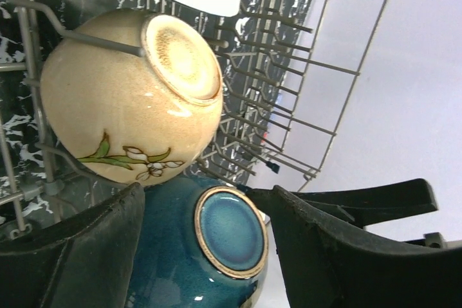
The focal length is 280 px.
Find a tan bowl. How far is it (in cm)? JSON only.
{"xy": [134, 106], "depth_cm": 14.0}
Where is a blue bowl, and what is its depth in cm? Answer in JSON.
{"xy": [200, 260], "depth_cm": 15.6}
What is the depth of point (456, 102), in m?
0.504
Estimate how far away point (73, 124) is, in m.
0.146
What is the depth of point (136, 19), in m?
0.147
